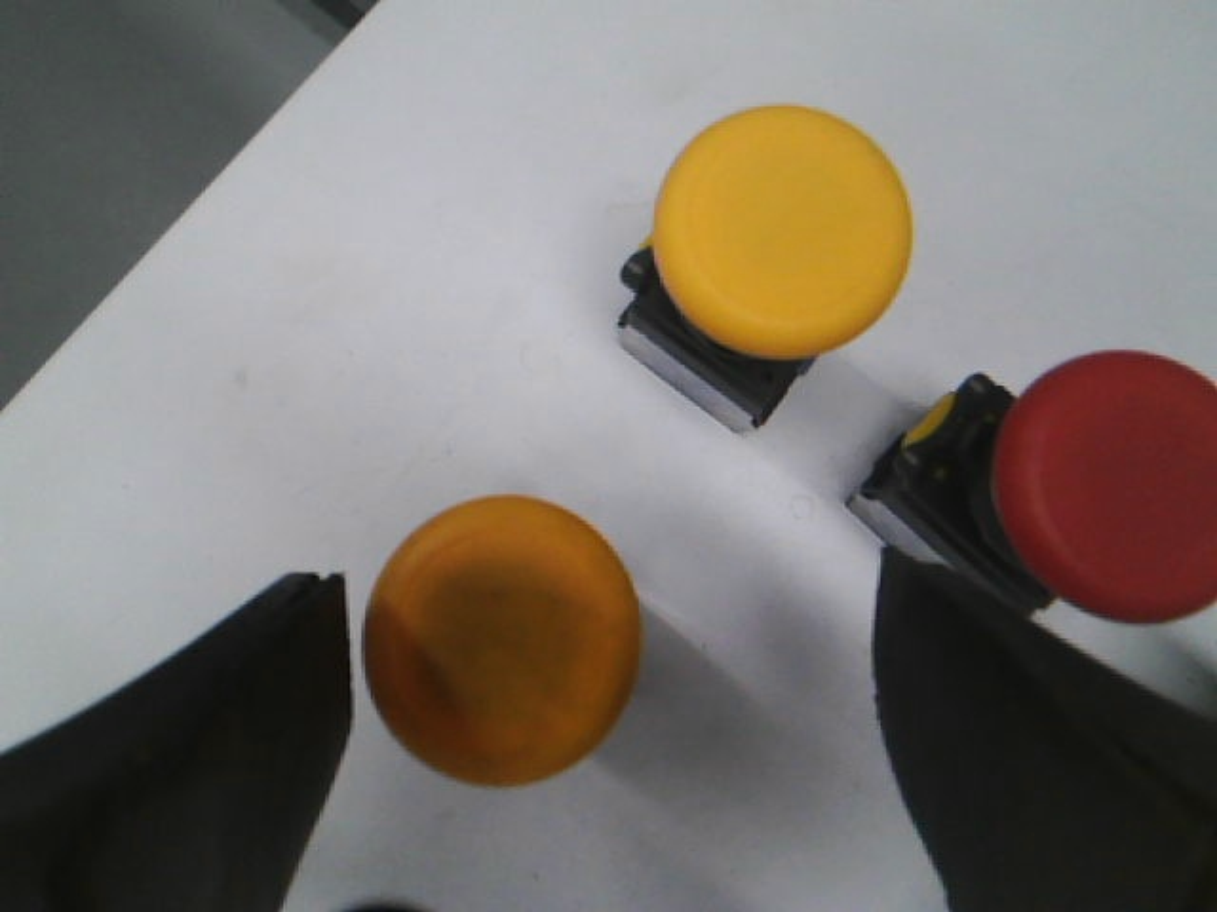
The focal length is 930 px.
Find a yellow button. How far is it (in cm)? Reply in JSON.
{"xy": [784, 219], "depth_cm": 13.8}
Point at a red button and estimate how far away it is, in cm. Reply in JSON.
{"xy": [1105, 460], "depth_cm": 13.3}
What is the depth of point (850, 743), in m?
0.199
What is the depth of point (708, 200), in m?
0.138
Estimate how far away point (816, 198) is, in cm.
13.8
